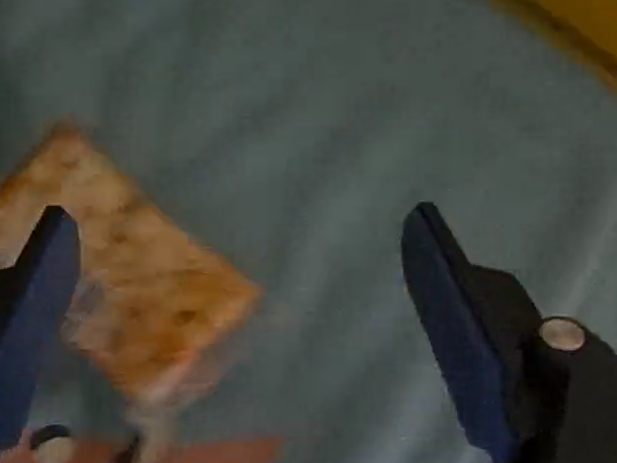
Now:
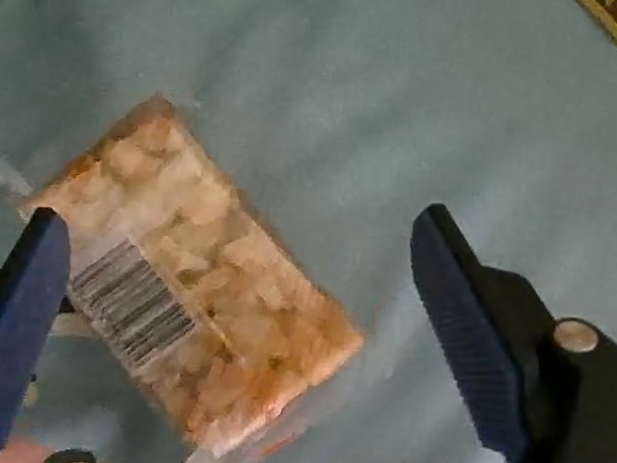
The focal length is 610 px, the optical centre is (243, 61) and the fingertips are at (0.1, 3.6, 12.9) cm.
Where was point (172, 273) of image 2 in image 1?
[88, 255]
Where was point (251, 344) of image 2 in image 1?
[157, 302]
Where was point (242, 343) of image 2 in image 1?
[149, 303]
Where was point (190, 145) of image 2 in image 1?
[89, 154]
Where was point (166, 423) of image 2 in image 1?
[105, 381]
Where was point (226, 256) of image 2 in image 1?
[126, 235]
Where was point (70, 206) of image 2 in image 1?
[8, 215]
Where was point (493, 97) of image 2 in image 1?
[367, 70]
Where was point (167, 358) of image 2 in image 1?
[94, 325]
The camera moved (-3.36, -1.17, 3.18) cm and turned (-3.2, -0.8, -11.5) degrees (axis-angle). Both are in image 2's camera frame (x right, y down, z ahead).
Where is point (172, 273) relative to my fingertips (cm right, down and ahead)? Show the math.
In image 1: (88, 255)
Lens distortion: too large to triangulate
Depth by eye ≈ 12.9 cm
Right of the camera ≈ -1.6 cm
Down from the camera ≈ 4.7 cm
From the fingertips = (right, down, depth) - fingertips = (-1.6, 4.7, 12.9) - (0.1, 3.6, 12.9) = (-1.7, 1.1, 0.0) cm
Between the fingers? maybe
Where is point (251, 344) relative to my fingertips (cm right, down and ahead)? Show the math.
In image 1: (157, 302)
Lens distortion: too large to triangulate
Depth by eye ≈ 12.4 cm
Right of the camera ≈ 0.2 cm
Down from the camera ≈ 6.2 cm
From the fingertips = (right, down, depth) - fingertips = (0.2, 6.2, 12.4) - (0.1, 3.6, 12.9) = (0.1, 2.6, -0.5) cm
Between the fingers? no
